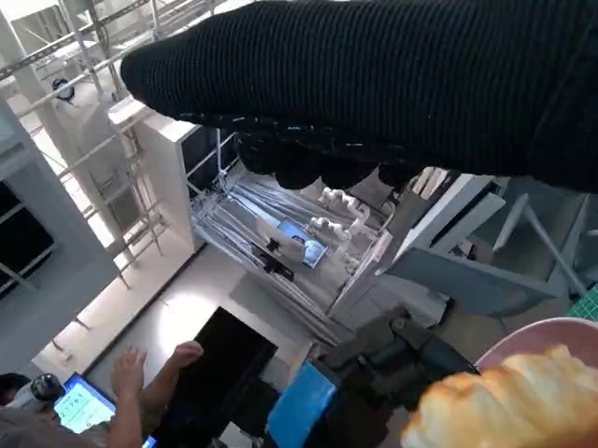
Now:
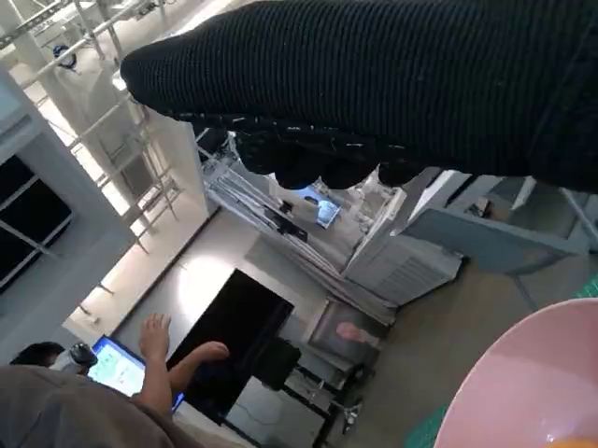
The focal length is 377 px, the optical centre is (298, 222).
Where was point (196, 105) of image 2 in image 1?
on the gripper
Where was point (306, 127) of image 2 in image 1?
on the gripper
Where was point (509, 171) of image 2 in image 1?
on the gripper
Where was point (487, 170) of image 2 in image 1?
on the gripper
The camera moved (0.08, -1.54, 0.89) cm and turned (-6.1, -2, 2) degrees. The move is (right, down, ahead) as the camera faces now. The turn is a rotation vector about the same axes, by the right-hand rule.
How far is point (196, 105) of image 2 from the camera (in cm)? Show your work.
In image 1: it moves with the camera, so can't triangulate
Depth by eye ≈ 8.3 cm
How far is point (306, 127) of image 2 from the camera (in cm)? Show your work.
In image 1: it moves with the camera, so can't triangulate
Depth by eye ≈ 7.7 cm
